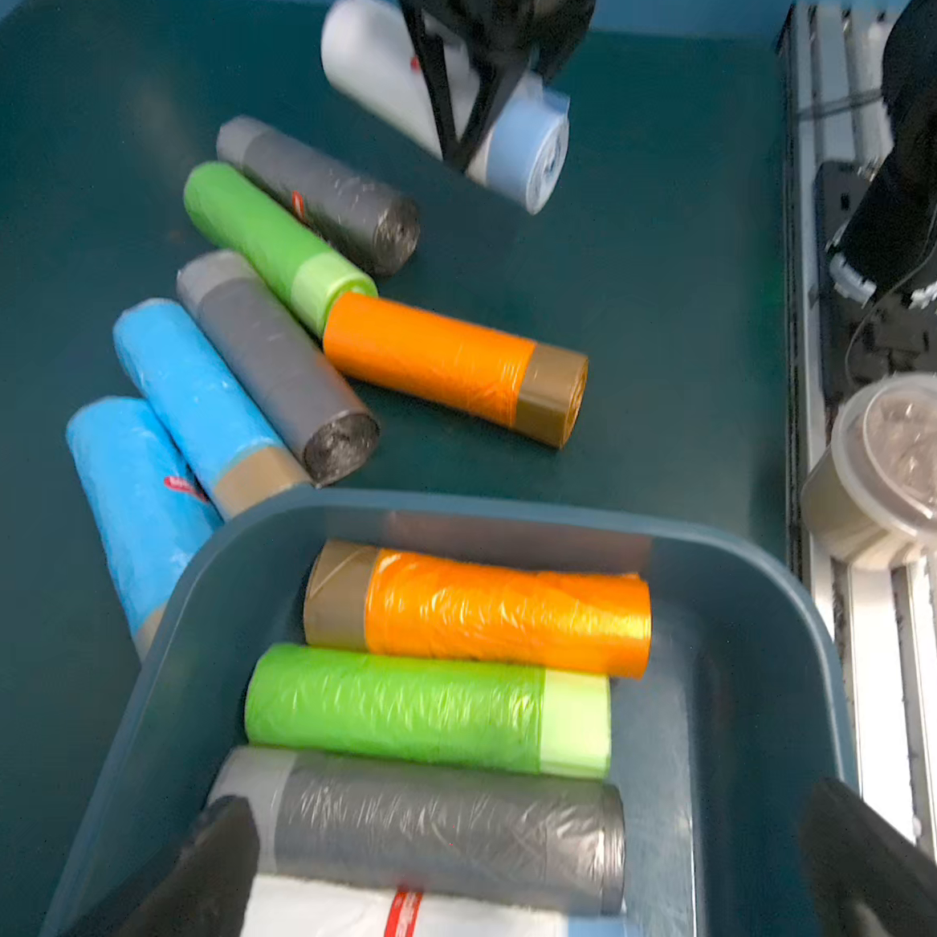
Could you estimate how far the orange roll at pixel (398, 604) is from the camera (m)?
0.23 m
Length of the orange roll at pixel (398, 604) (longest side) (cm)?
15 cm
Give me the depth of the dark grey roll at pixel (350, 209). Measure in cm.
34 cm
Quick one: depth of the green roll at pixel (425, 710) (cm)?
22 cm
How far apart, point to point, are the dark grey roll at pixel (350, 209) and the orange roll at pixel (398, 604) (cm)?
24 cm
